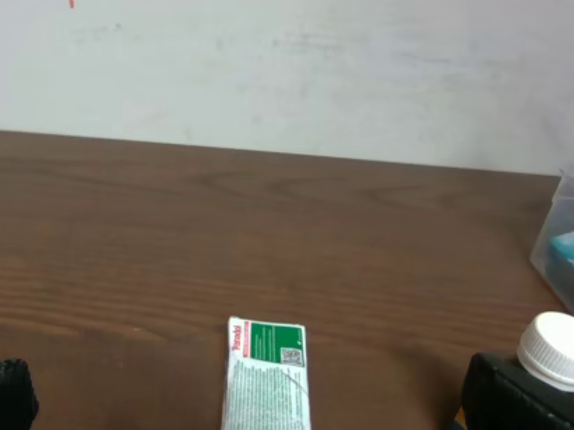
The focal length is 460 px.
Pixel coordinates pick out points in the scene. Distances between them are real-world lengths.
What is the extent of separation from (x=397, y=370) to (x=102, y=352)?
0.672 ft

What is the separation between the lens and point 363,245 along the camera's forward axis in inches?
18.01

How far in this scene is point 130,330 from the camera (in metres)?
0.319

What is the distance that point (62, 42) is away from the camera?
534 mm

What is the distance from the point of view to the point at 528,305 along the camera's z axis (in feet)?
1.353

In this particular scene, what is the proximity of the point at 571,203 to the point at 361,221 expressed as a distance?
0.609 feet

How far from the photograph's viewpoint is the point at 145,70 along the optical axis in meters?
0.557

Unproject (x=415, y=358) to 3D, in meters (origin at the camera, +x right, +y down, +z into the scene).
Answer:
(0.092, 0.104, 0.338)

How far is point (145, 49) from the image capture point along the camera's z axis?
0.543 metres

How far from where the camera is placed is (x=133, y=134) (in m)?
0.599

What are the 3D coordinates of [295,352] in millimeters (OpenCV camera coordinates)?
(4, 86, 285)

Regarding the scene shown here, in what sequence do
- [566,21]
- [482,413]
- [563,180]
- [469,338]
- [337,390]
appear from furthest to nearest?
1. [566,21]
2. [563,180]
3. [469,338]
4. [337,390]
5. [482,413]

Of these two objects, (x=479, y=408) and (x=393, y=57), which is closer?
(x=479, y=408)

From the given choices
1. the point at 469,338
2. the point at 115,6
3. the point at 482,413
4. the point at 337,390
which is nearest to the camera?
the point at 482,413

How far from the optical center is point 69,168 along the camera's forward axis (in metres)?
0.515

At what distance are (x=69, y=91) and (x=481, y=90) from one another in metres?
0.524

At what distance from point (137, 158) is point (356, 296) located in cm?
33.1

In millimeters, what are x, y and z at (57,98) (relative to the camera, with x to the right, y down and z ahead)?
(-302, -154, 568)

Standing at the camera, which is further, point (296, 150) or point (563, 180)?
point (296, 150)

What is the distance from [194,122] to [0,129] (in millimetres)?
271

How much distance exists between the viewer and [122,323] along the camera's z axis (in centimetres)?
32.3

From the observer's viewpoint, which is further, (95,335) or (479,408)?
(95,335)

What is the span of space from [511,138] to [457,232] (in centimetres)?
20.8
